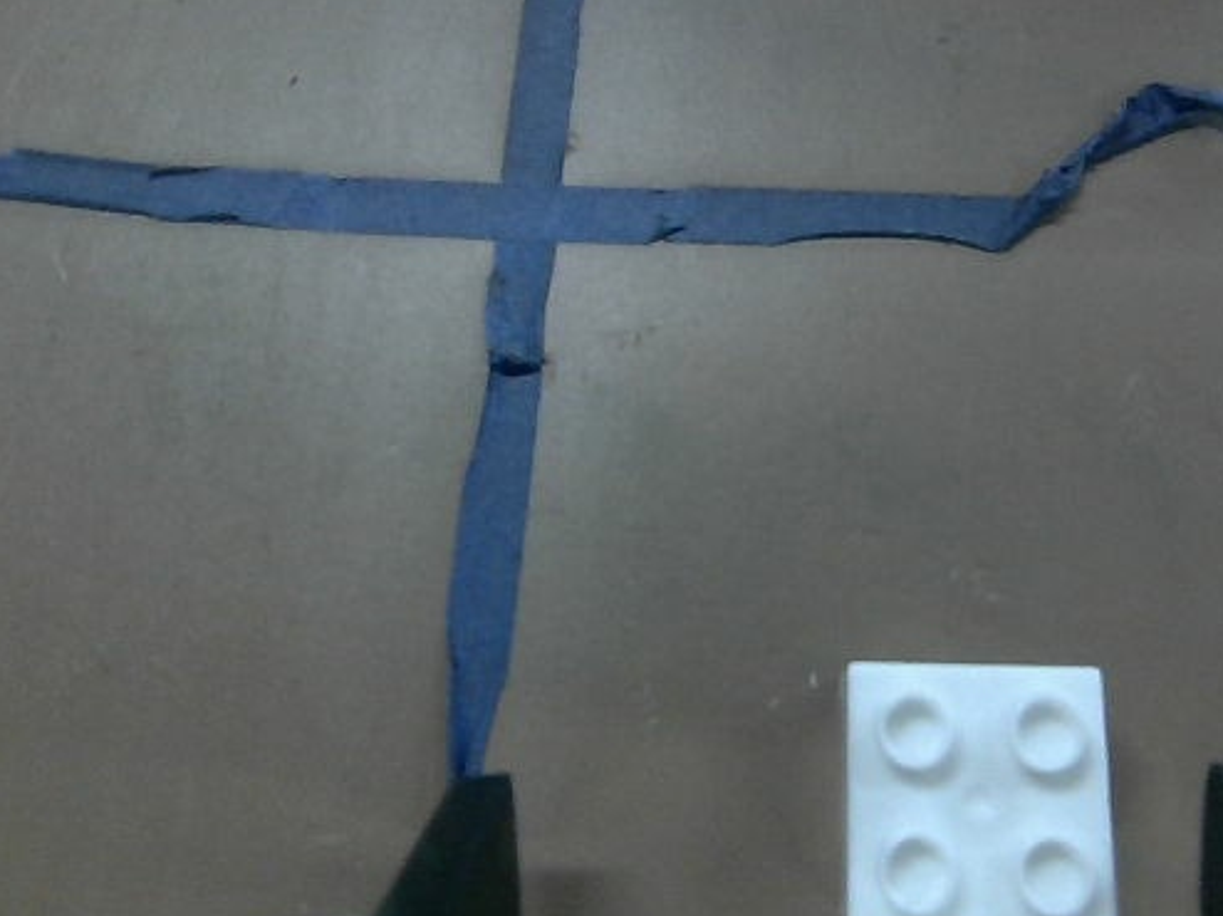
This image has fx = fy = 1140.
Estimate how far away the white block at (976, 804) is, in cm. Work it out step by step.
True size ~ 3.1 cm
Edges: (850, 804), (1107, 804)
Apparent size = 1107 - 850 = 257 px
Depth = focal length * true size / apparent size = 1140 * 3.1 / 257 = 13.8 cm
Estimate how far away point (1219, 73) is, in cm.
19.4
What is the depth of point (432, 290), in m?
0.184
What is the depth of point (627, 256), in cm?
18.5
